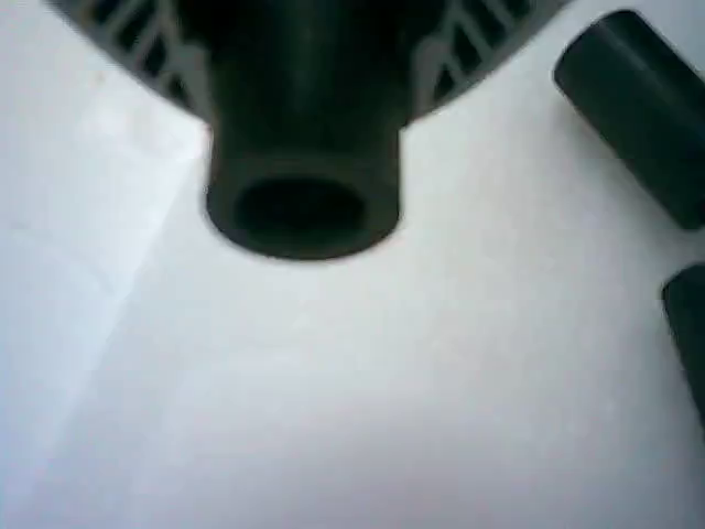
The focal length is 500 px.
pixel (x=162, y=367)/pixel (x=185, y=209) farther from lens: pixel (x=162, y=367)
pixel (x=104, y=384) compared to pixel (x=410, y=161), nearer: pixel (x=410, y=161)
pixel (x=451, y=120) z-depth: 17 cm
true distance pixel (x=104, y=384) to pixel (x=410, y=161): 17 cm
camera depth of pixel (x=519, y=206): 18 cm
distance camera to pixel (x=464, y=110): 17 cm
